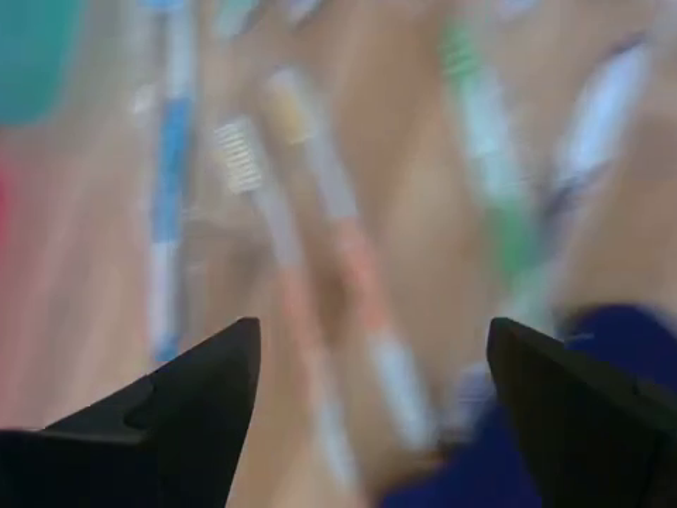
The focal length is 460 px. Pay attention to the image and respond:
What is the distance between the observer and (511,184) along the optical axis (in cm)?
20.0

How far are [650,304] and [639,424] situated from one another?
0.175 metres

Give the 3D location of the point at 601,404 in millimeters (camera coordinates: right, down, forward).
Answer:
(39, 23, 68)

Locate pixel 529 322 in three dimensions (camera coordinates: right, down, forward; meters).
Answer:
(0.085, 0.031, 0.203)

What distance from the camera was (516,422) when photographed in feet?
0.304

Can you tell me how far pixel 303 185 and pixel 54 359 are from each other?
0.137 meters

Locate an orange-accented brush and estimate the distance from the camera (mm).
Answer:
(360,265), 202 mm

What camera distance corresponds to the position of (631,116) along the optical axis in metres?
0.199

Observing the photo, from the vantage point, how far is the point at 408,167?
200 mm

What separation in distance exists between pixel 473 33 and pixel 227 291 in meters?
0.155

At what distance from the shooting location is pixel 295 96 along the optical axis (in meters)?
0.198

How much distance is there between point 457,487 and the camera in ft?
0.663

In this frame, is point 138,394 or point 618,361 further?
point 618,361

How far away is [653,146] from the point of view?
0.200m

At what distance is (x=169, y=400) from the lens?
0.211ft

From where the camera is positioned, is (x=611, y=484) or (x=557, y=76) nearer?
(x=611, y=484)

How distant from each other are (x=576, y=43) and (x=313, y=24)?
4.49 inches
